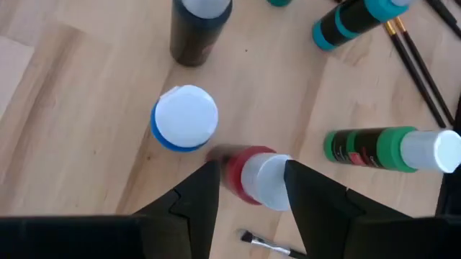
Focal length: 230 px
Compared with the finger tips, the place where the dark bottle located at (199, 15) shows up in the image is higher.
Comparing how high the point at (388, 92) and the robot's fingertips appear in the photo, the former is higher.
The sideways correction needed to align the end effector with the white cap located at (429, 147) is 110 mm right.
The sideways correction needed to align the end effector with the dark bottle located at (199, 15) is 27 mm left.
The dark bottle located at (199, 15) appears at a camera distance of 119 mm.
